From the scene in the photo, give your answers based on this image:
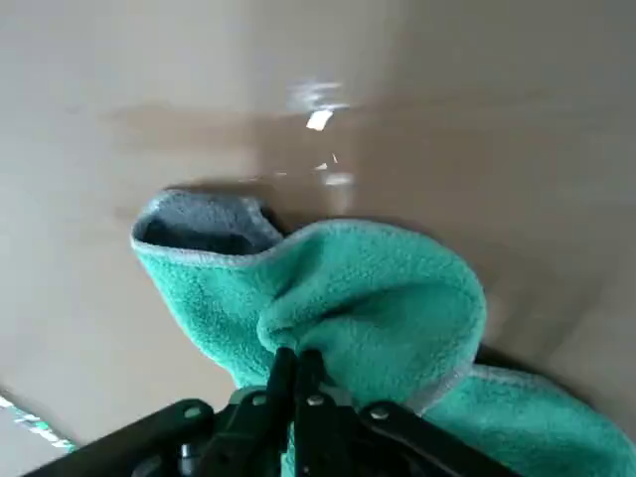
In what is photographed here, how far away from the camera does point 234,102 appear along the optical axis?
0.123 meters

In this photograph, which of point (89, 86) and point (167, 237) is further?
point (167, 237)

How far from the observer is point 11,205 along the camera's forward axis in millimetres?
176

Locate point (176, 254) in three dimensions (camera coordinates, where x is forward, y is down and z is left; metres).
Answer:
(0.145, 0.004, 0.054)

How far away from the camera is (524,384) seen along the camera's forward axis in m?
0.157

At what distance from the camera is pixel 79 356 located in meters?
0.248

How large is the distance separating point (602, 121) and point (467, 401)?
0.386 feet

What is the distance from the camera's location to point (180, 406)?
0.103 meters

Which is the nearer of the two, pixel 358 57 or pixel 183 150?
pixel 358 57

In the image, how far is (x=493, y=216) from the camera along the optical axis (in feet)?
0.411

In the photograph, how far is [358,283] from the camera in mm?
138

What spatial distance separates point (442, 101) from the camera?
10.8 centimetres

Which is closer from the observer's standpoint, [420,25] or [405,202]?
[420,25]

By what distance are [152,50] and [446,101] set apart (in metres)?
0.091

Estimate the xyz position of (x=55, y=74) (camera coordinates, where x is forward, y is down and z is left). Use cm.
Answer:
(13.1, -5.9, 9.1)

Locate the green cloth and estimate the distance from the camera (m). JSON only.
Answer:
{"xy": [389, 308], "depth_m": 0.139}

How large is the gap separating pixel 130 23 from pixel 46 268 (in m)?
0.144
